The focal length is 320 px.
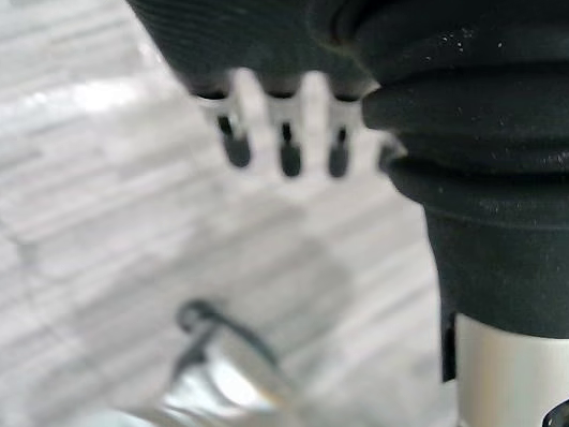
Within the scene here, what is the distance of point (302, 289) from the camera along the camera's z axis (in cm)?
55.9

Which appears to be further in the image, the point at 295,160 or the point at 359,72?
the point at 295,160

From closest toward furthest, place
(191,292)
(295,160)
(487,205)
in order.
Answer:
(487,205), (295,160), (191,292)

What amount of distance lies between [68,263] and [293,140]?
0.481m

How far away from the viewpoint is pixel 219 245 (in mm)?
551

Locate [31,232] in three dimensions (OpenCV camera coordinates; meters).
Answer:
(-0.386, 0.030, 0.519)

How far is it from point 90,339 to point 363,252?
0.466 m

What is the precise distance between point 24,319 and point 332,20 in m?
0.608

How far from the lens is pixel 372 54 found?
6.9 cm

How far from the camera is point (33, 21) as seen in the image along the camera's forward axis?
58.7 cm

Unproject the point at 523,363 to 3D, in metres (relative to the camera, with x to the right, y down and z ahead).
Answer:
(0.054, 0.034, 0.069)

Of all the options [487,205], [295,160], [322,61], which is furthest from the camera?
[295,160]

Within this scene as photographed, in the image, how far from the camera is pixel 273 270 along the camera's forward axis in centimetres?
55.8

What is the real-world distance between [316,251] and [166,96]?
0.375m

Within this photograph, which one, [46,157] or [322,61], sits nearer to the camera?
[322,61]

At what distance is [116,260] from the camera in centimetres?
52.6

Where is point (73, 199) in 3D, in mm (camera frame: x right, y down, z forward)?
(-333, -21, 538)

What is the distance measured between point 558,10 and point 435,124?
22 millimetres

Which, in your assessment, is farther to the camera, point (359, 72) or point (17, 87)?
point (17, 87)

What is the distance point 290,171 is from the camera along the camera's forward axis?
0.236 metres

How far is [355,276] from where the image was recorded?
0.581 m

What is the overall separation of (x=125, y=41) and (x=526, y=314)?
2.302 ft

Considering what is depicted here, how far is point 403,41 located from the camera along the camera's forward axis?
0.061 m
